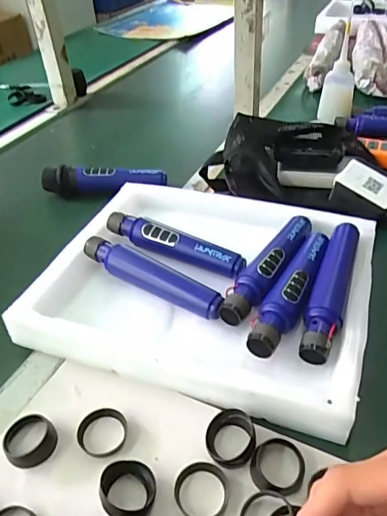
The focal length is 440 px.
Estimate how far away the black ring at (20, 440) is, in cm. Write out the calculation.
Edges: (2, 441), (57, 441)
Real span ≈ 4.9 cm
Span in pixels = 57 - 2 = 55 px
Depth = focal length * real span / span in pixels = 440 * 4.9 / 55 = 39.2 cm
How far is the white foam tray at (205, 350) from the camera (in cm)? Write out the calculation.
Edges: (3, 312), (354, 422)
Real span ≈ 43.1 cm
Span in pixels = sqrt((354 - 3)^2 + (422 - 312)^2) = 368 px
Depth = focal length * real span / span in pixels = 440 * 43.1 / 368 = 51.5 cm
